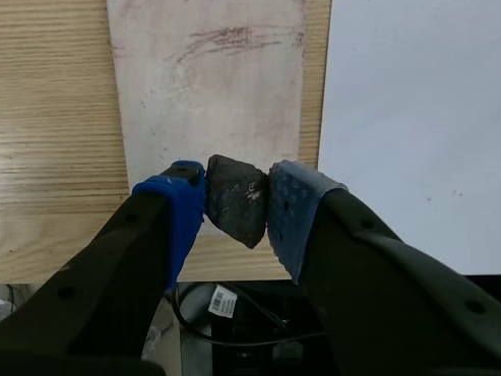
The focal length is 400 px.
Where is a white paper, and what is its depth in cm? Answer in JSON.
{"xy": [417, 129], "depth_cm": 15.1}
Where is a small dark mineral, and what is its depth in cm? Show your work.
Pixel: (236, 186)
Edge pixels: (232, 237), (239, 161)
Size in the image = sqrt((239 - 232)^2 + (237 - 161)^2) = 76 px
Real size: about 2.8 cm
Depth = focal length * real size / size in the image = 400 * 2.8 / 76 = 14.7 cm
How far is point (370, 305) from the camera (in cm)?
9.3
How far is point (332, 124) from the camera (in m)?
0.150
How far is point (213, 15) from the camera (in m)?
0.124
